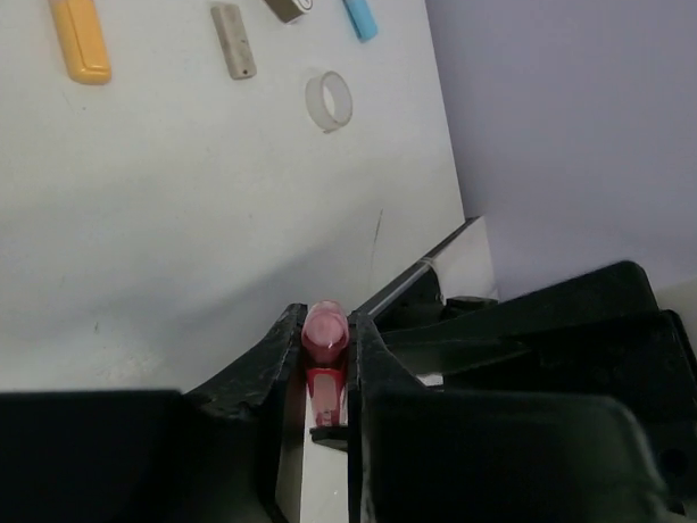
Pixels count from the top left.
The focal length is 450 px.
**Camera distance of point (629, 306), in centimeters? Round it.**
15 centimeters.

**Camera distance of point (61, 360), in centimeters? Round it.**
26 centimeters.

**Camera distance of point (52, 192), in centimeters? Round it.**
26 centimeters.

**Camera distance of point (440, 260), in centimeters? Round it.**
61 centimeters.

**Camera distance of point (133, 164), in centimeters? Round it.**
30 centimeters.

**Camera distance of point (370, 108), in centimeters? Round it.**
51 centimeters.

